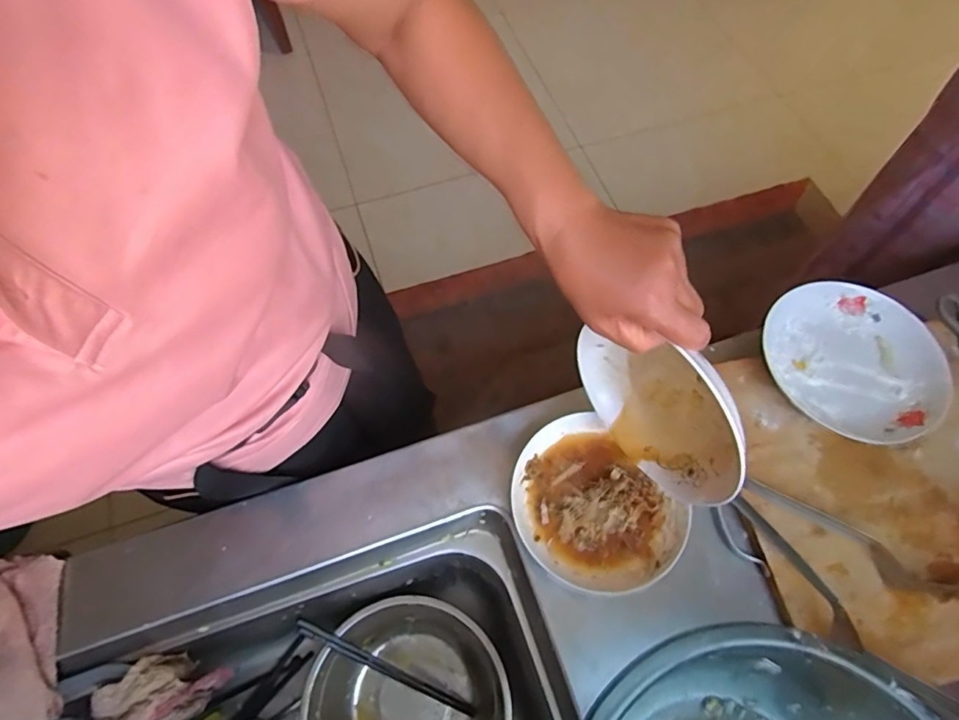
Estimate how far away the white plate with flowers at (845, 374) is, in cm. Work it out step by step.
Endpoints: (766, 363), (949, 364)
True span: about 20.2 cm
Apparent span = sqrt((949 - 766)^2 + (364 - 363)^2) = 183 px
Focal length: about 520 px
Distance from the camera = focal length * true span / apparent span = 520 * 20.2 / 183 = 57.4 cm
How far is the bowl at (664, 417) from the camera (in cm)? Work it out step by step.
Endpoints: (585, 325), (730, 502)
True span: about 19.1 cm
Apparent span = sqrt((730 - 585)^2 + (502 - 325)^2) = 229 px
Distance from the camera = focal length * true span / apparent span = 520 * 19.1 / 229 = 43.4 cm
